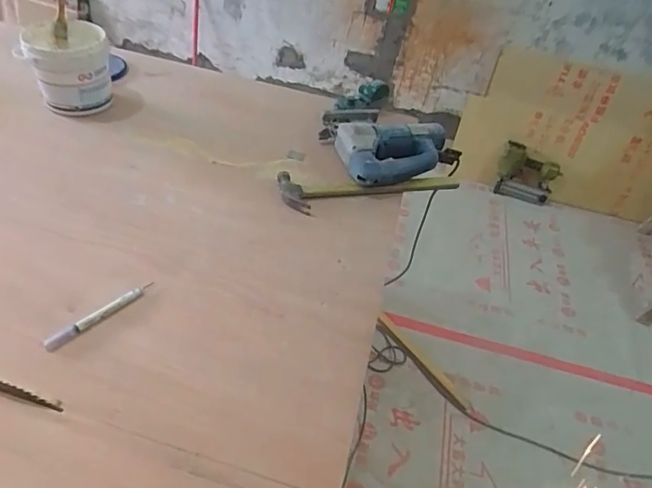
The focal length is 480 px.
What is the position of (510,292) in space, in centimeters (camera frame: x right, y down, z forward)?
(73.7, 19.2, 191.2)

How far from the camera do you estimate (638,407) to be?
1.55 m

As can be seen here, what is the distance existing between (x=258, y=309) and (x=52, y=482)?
322mm

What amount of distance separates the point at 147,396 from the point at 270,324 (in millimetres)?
190

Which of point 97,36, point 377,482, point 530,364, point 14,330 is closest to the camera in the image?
point 14,330

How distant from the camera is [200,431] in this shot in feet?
1.90

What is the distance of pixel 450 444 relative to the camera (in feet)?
4.58

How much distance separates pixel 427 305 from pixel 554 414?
528mm

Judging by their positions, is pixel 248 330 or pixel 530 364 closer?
pixel 248 330

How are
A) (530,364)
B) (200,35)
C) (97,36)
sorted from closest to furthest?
(97,36) → (530,364) → (200,35)

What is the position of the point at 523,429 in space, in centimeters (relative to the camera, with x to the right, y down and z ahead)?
(60.1, 56.4, 145.8)

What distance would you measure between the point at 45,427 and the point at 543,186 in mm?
2283

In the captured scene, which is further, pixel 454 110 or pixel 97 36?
pixel 454 110

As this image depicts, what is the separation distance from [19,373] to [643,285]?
232.2 centimetres

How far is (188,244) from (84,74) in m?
0.43

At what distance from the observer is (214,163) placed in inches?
38.28

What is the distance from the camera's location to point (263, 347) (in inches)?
26.26

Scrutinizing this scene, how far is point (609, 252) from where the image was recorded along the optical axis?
81.61 inches

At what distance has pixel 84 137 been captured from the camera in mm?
955

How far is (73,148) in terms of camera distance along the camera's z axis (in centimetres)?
92.1

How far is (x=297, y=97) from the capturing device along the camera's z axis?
1085mm

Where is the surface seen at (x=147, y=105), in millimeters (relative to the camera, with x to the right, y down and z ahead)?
(-390, -304, 1047)

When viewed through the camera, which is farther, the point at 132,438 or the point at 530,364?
the point at 530,364
